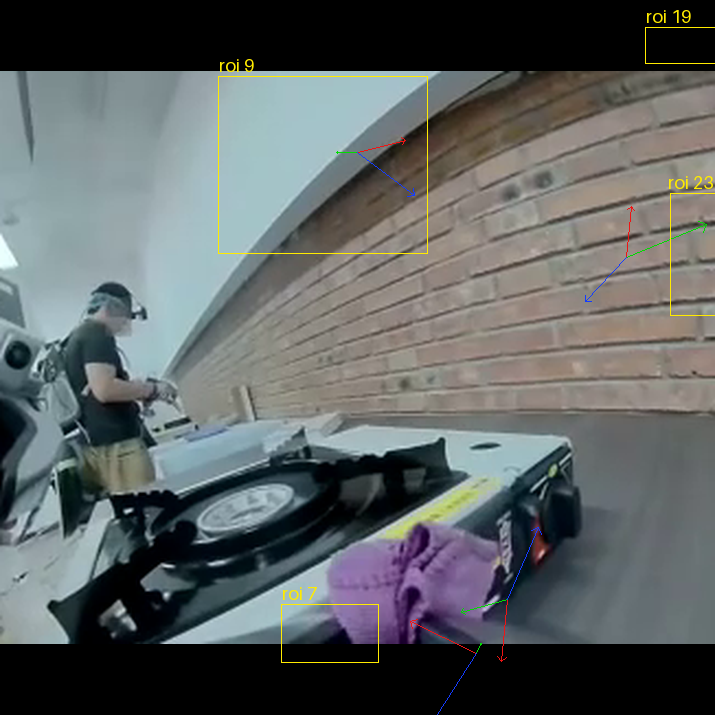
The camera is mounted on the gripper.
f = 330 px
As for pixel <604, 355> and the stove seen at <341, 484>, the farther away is pixel <604, 355>.
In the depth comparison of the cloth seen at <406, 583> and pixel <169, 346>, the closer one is the cloth seen at <406, 583>.
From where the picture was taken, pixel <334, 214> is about 107.0 cm away.
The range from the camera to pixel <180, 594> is 10.9 cm.
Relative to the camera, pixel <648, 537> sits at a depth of 16.9 cm.
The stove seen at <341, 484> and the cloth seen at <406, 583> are 11.7 cm apart.
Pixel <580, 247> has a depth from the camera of 53.6 cm.
